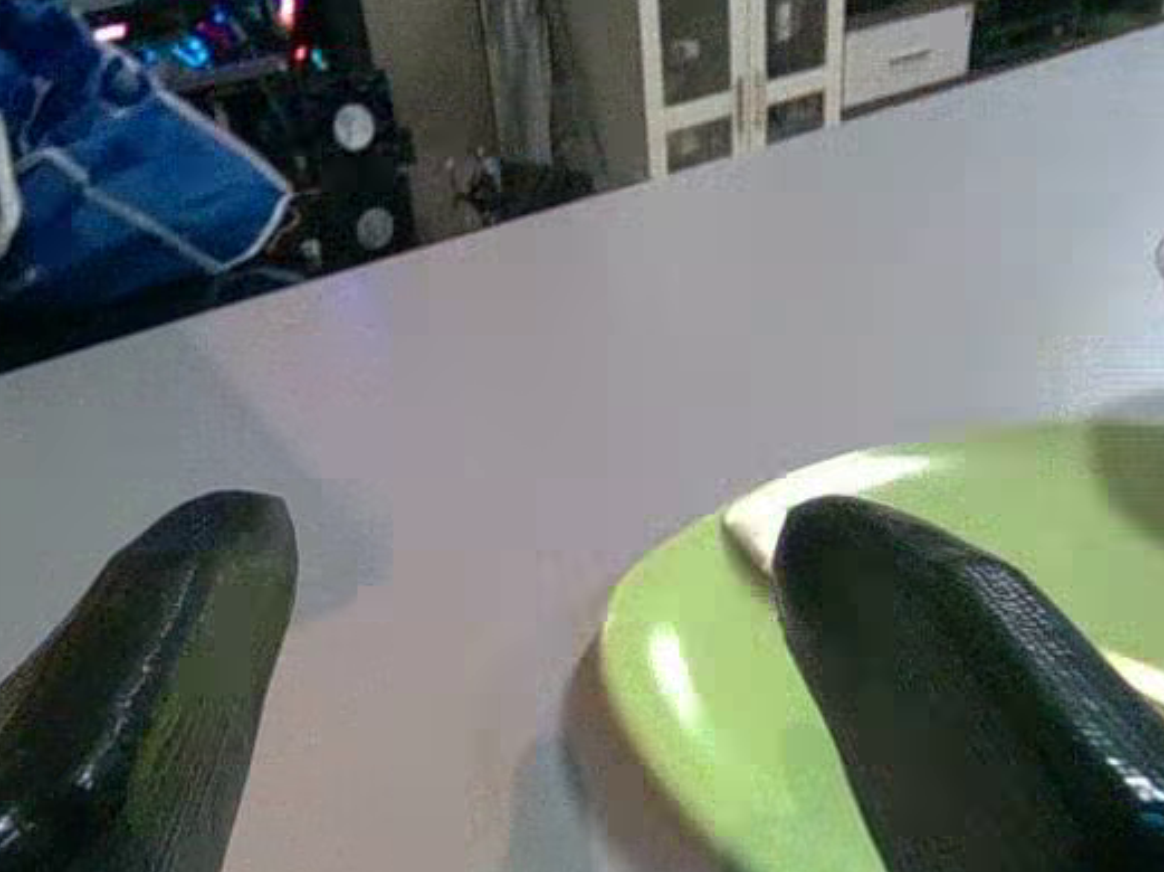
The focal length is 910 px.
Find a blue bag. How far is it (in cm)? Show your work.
Position in the image: (79, 191)
Edges: (96, 41), (96, 307)
Apparent span = 307 - 41 = 266 px
True span ~ 21.1 cm
Distance = focal length * true span / apparent span = 910 * 21.1 / 266 = 72.2 cm
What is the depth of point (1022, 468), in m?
0.297
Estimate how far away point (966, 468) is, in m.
0.302
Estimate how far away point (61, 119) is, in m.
0.705
